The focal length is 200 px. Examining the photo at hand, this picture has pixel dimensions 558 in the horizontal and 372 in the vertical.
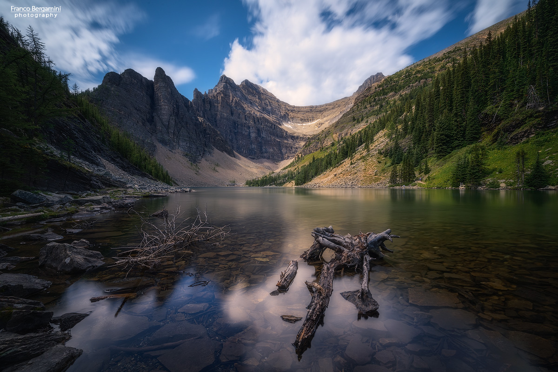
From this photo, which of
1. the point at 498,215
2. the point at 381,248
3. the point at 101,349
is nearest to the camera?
the point at 101,349

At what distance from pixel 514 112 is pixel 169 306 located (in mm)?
91920

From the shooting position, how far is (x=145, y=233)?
966cm

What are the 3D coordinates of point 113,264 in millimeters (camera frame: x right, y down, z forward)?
(-7302, 3451, 8750)

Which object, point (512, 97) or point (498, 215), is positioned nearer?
point (498, 215)

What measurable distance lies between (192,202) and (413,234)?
37.5 meters

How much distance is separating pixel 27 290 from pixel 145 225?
36.8 ft

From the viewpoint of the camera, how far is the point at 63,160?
2967 cm

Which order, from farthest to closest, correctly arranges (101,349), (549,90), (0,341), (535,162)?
(549,90) > (535,162) > (101,349) > (0,341)

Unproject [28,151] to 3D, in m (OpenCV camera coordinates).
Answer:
(-26.96, -3.75, 21.33)

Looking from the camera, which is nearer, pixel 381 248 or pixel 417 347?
pixel 417 347

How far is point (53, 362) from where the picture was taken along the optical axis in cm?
347

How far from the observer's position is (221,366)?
12.5ft

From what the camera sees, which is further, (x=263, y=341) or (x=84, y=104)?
(x=84, y=104)

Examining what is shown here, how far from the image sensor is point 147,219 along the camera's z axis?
18281 millimetres

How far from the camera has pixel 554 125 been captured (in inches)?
1822

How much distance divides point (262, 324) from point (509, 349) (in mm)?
5221

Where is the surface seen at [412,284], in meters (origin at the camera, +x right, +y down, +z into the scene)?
(4.72, 3.50, 7.02)

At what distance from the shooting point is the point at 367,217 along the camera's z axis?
2145 cm

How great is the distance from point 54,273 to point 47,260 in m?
1.15

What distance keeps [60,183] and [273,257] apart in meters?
34.8

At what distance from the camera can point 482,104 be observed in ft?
237

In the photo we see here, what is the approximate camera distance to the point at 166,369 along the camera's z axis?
3760 mm
